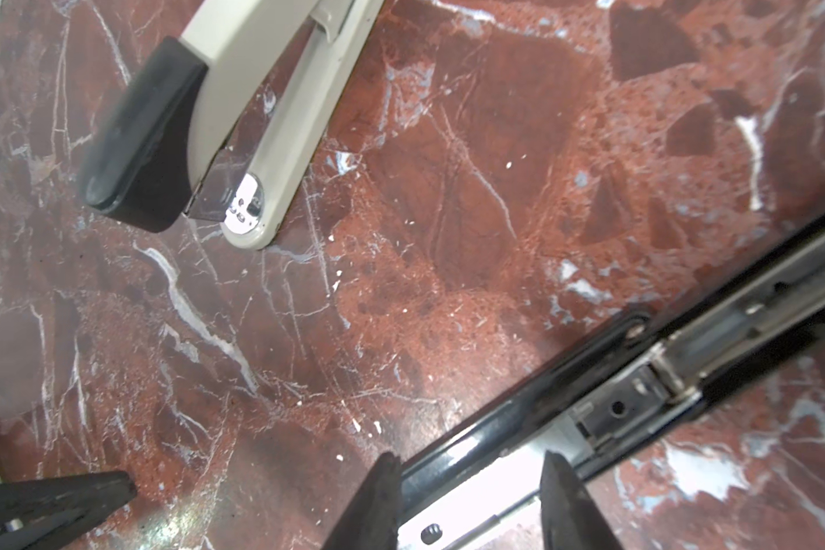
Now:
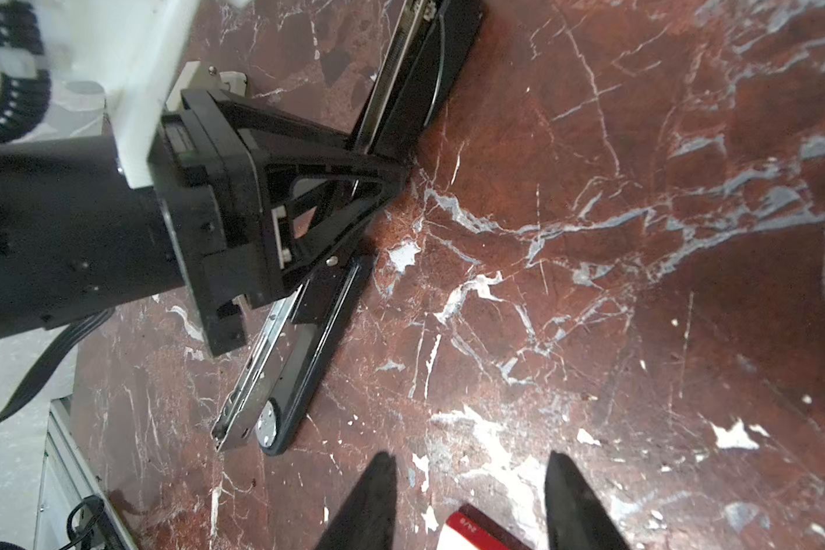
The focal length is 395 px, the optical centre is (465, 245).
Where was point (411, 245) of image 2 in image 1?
[726, 467]
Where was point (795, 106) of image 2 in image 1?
out of view
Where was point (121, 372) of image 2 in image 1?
[28, 281]
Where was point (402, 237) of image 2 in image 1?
[709, 442]
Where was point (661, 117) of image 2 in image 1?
out of view
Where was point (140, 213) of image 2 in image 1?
out of view
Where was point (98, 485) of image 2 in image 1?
out of view
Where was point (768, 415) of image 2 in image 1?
out of view
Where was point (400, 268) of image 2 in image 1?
[685, 487]
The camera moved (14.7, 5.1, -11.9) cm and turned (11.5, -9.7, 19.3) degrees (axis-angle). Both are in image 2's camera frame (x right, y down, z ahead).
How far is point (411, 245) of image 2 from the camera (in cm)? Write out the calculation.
In image 1: (726, 467)
Lens distortion: small, but non-square pixels can throw off triangulation
Depth ≈ 21.1 cm
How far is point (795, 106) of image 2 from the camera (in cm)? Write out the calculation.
In image 1: out of view, so can't triangulate
Depth ≈ 12.5 cm
